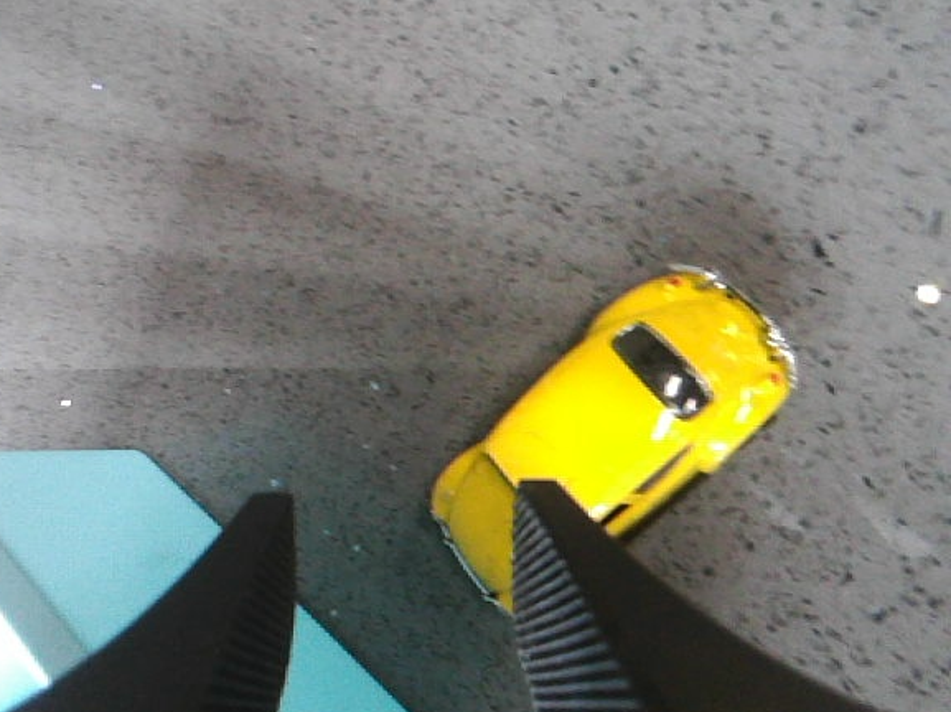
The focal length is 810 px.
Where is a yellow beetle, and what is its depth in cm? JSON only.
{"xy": [681, 368], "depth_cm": 19.8}
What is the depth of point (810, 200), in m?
0.220
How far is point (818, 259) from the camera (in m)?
0.219
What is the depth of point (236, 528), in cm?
10.2
